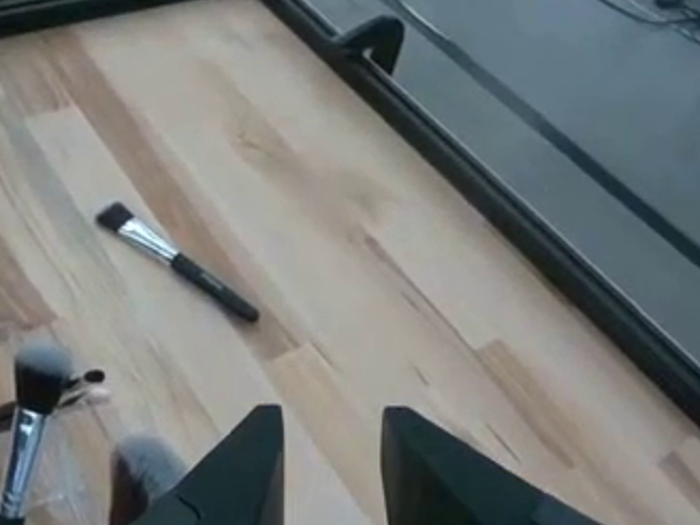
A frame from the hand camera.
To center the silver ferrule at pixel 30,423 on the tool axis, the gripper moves 10.0cm left and 7.5cm down.
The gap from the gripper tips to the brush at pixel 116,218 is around 37.0cm.
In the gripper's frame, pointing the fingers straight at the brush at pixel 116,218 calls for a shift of 11.0cm left and 4.7cm down.
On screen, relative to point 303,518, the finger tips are higher.
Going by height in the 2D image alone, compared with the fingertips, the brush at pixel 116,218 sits higher.
